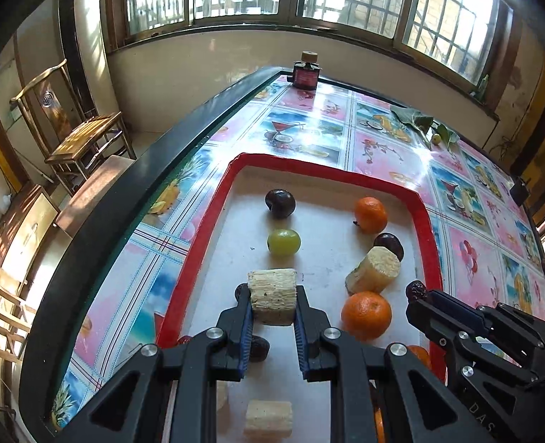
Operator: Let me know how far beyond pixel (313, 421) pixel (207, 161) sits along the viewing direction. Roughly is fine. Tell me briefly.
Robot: My estimate is 6 in.
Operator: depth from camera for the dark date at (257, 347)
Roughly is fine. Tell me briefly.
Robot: Depth: 5 in.
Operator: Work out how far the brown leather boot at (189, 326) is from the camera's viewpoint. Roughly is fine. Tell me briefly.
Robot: This image doesn't seem to have a brown leather boot in it.
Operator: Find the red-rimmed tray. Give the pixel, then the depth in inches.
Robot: (203, 243), 6 in
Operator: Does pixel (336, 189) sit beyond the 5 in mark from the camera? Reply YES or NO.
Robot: YES.
